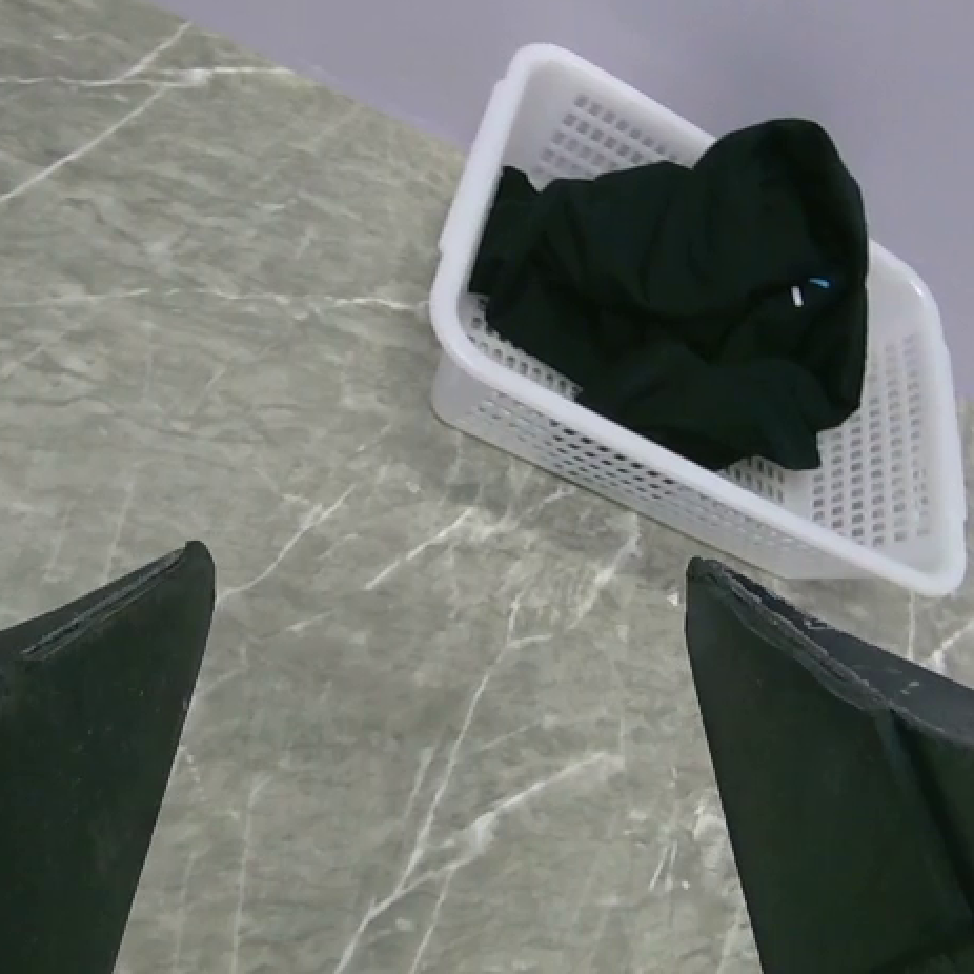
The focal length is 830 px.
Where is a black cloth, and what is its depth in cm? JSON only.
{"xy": [646, 280], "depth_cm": 48.4}
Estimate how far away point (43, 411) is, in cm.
38.8
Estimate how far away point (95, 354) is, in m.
0.410
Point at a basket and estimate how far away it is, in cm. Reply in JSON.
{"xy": [882, 512], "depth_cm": 52.7}
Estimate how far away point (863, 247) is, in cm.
50.2
